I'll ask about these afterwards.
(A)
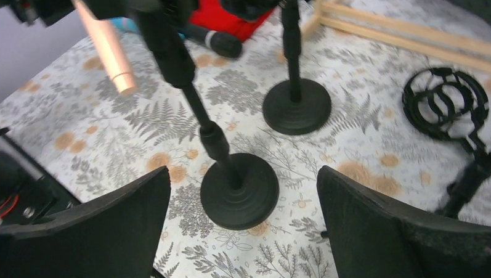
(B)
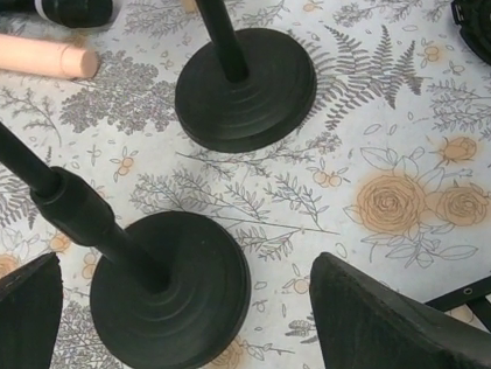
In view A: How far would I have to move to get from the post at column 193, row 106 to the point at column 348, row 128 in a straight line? around 26.5 cm
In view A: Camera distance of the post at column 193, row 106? around 21.7 cm
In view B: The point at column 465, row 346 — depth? around 8.2 cm
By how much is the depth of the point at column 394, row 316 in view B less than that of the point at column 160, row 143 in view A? 35.0 cm
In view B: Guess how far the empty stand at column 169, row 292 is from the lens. around 31.2 cm
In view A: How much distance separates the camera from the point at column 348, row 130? around 39.4 cm
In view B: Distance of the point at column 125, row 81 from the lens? around 43.6 cm
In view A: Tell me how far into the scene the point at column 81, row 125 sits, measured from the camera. around 50.6 cm
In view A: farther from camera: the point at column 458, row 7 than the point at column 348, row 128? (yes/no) yes
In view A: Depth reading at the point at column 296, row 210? around 34.3 cm
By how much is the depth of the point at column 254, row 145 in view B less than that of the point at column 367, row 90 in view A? 6.1 cm
